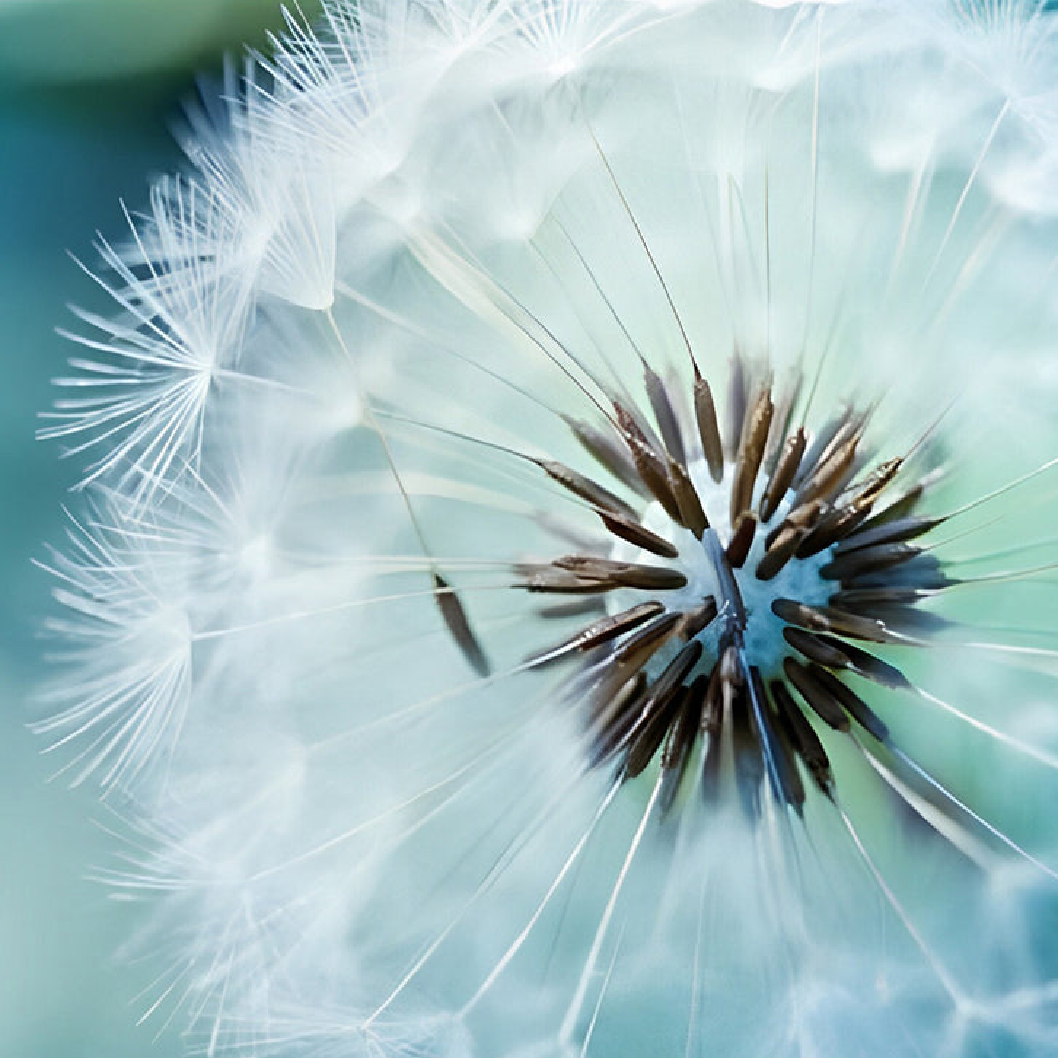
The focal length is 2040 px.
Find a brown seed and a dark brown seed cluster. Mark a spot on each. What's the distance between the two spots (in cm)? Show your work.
Brown seed: at (829, 621), depth ≈ 5.9 cm
Dark brown seed cluster: at (700, 640), depth ≈ 6.0 cm
Offset in the image plane ≈ 0.4 cm
Depth offset = 6.0 - 5.9 = 0.1 cm
Total distance = sqrt(offset in the image plane^2 + depth offset^2) = sqrt(0.4^2 + 0.1^2) = 0.4 cm
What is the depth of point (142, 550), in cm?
6.2
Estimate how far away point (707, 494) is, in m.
0.061
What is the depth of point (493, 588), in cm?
6.2
